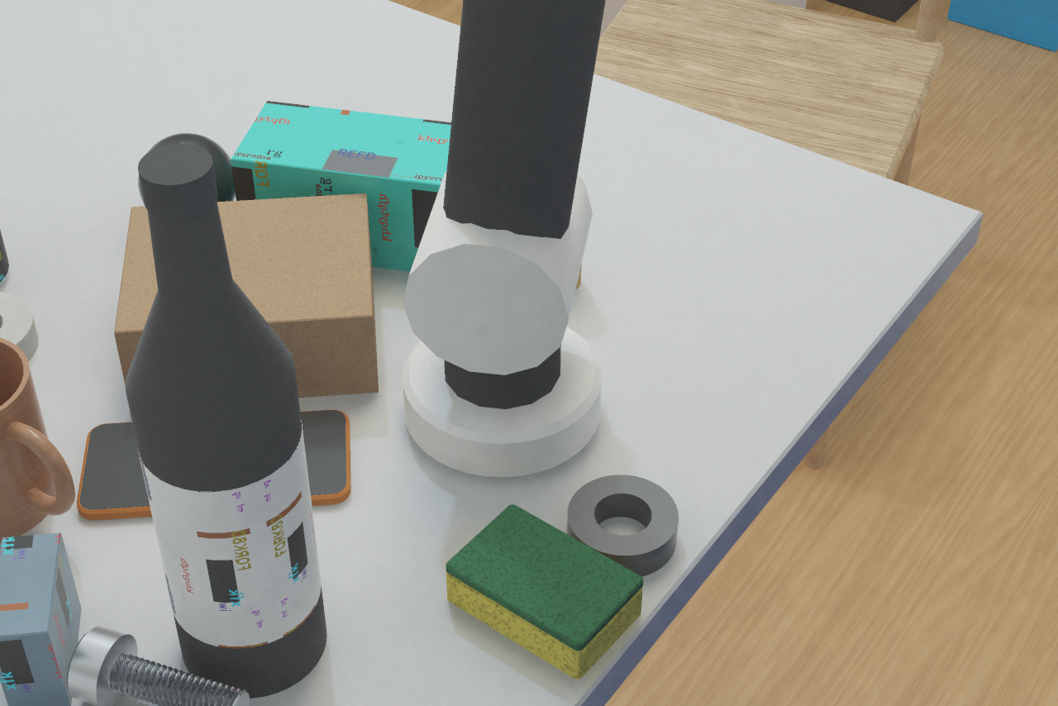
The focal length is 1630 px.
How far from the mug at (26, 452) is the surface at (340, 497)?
Close to 174 mm.
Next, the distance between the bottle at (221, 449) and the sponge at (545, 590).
Around 210 mm.
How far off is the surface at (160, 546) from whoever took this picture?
Depth: 783 mm.
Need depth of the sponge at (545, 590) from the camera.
It's 846 mm away.
